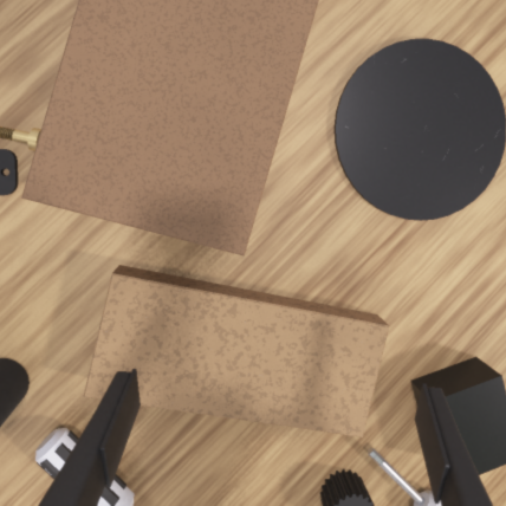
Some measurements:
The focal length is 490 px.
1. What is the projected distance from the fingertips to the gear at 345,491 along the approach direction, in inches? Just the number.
2.9
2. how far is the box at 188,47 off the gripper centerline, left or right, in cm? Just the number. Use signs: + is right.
-4.6
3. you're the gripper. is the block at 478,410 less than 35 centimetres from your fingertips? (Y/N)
Y.
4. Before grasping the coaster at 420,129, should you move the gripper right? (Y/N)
Y.
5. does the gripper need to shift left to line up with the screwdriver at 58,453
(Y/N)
Y.
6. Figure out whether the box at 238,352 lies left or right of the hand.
left
